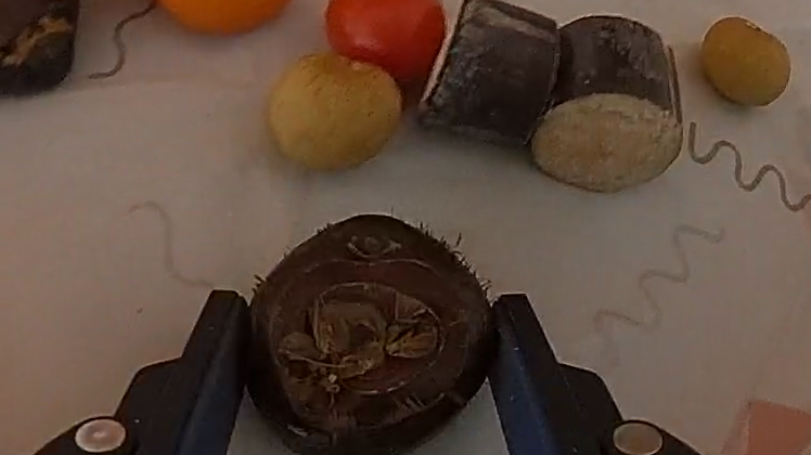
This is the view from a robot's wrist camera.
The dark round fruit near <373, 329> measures 0.043 m across.
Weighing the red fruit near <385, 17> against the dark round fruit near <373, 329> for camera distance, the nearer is the dark round fruit.
